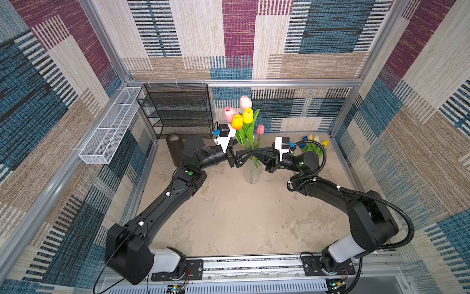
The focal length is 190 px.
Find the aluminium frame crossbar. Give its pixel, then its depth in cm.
(355, 82), 99.2 cm
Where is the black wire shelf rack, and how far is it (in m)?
(183, 110), 1.130 m
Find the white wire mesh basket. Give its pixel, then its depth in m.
(99, 147), 0.714 m
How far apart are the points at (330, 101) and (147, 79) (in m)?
1.03
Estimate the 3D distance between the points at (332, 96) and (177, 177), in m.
0.99
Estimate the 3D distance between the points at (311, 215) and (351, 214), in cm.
44.7
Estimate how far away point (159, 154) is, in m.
1.14
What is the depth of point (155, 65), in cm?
90.5
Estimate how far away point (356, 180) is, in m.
1.06
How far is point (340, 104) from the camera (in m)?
1.13
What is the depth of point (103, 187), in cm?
78.5
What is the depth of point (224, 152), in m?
0.60
